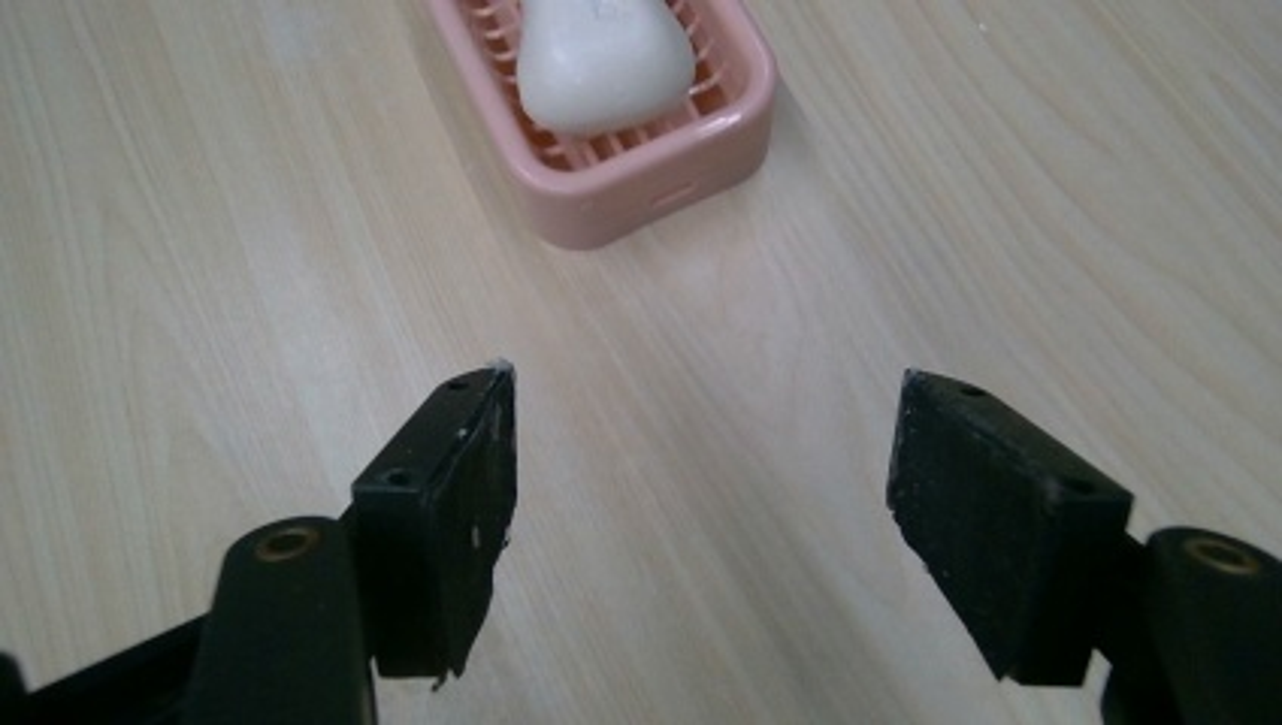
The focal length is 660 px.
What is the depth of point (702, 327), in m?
0.21
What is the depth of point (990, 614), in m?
0.08
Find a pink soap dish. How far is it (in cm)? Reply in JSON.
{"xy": [603, 182], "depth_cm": 18.3}
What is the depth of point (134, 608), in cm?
19.2
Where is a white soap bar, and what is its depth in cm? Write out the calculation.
Location: (606, 52)
Endpoints: (518, 67), (693, 67)
Span in pixels = 693 - 518 = 175 px
True span ≈ 4.9 cm
Depth = focal length · true span / span in pixels = 660 · 4.9 / 175 = 18.5 cm
